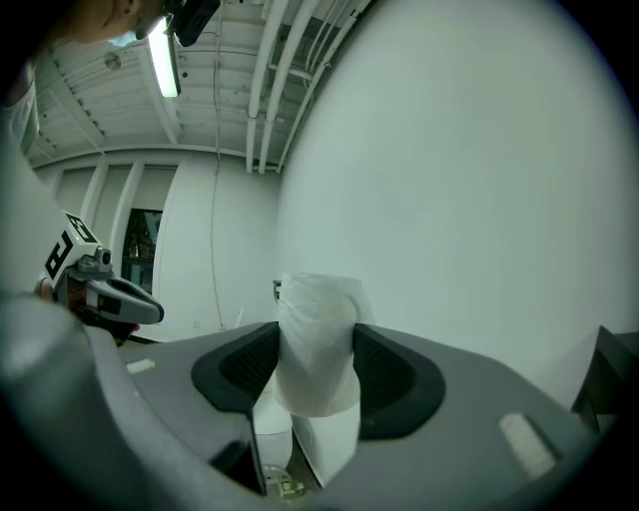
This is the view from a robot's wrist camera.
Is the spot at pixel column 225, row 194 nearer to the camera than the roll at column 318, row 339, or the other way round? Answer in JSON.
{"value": "roll at column 318, row 339"}

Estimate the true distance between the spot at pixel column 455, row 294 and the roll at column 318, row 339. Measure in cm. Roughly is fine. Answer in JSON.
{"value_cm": 20}

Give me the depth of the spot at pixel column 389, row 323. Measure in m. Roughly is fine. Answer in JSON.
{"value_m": 0.25}

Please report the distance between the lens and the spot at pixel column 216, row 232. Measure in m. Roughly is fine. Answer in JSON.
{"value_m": 1.66}

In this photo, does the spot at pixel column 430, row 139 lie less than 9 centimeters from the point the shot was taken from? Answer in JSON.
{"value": false}

